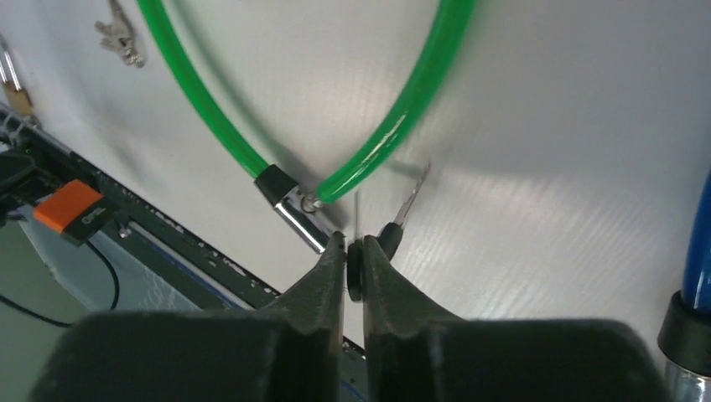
What's the straight distance from point (332, 228) over to point (135, 146)? I need it in cm. Answer in a sentence.
In the real scene, point (332, 228) and point (135, 146) are separated by 21.3 centimetres, point to point.
How far into the scene is point (342, 150), counting from the camera? I need it in cm. Answer in a sentence.
The estimated depth of point (342, 150) from the camera is 18.8 centimetres.
Check whether the distance from the camera to point (518, 278) exceeds 8 centimetres.
yes
Depth estimate for point (135, 146), please. I need it in cm. Answer in a sentence.
From where the picture was taken, point (135, 146) is about 31.1 centimetres away.
Is point (332, 228) set back farther from the camera than point (94, 157)?
no
Length of the straight line joining point (453, 182) and point (342, 150)? I need it in cm. Answer in a sentence.
The distance from point (453, 182) to point (342, 150) is 6.0 centimetres.
